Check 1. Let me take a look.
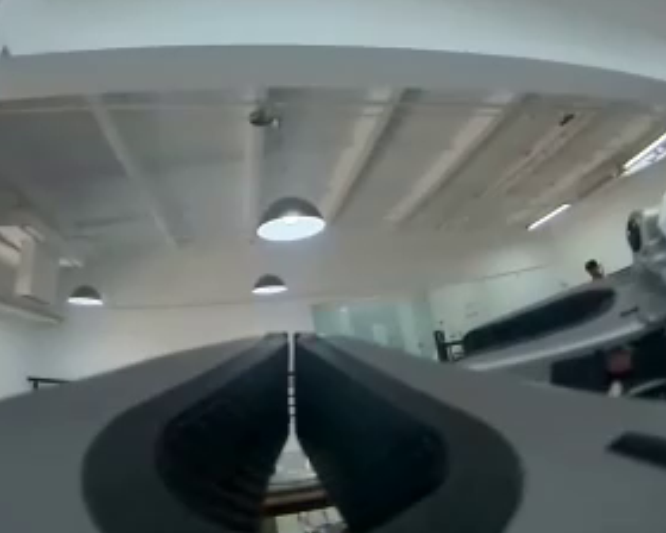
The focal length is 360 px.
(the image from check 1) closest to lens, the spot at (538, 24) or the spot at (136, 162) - the spot at (538, 24)
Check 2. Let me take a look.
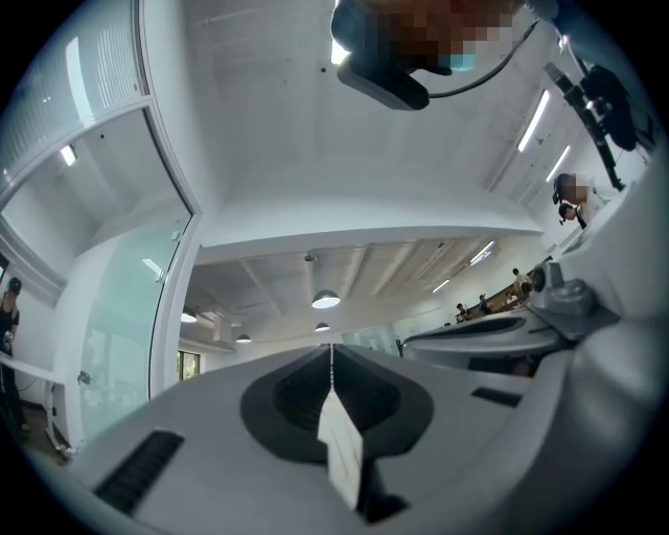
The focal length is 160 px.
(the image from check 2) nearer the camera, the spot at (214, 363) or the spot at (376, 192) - the spot at (376, 192)
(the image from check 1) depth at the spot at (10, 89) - 0.8 m
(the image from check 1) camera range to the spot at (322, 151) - 4.3 m
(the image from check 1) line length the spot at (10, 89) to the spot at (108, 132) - 2.3 m
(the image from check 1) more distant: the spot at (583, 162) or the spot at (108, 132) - the spot at (583, 162)
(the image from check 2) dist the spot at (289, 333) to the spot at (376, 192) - 5.1 m
